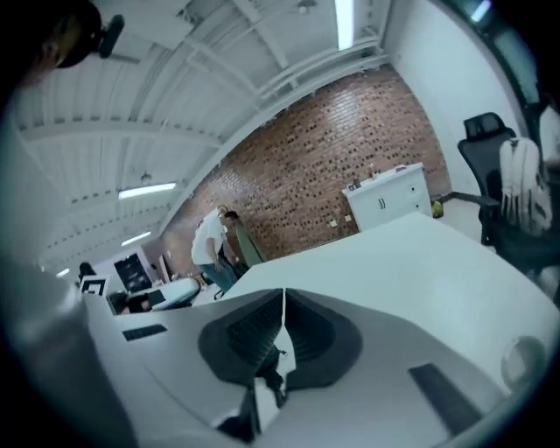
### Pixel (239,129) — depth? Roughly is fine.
That's 2.1 meters.

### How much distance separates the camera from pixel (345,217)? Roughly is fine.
1.9 meters, roughly.

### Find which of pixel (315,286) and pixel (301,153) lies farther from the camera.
The more distant is pixel (301,153).

